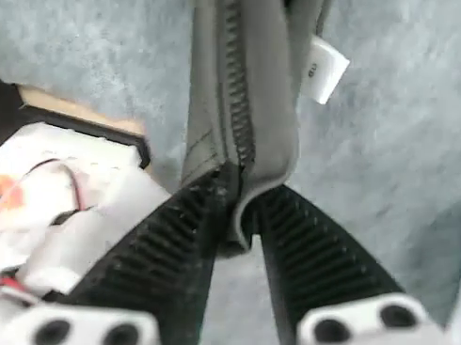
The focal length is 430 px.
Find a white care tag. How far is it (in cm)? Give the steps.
Position in the image: (323, 71)
Endpoints: (307, 89), (333, 47)
Size in the image = sqrt((333 - 307)^2 + (89 - 47)^2) = 49 px
Physical size: about 2.1 cm
Distance = focal length * physical size / size in the image = 430 * 2.1 / 49 = 18.4 cm
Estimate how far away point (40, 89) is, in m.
0.203
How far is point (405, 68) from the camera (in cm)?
21.0
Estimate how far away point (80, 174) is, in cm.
20.7
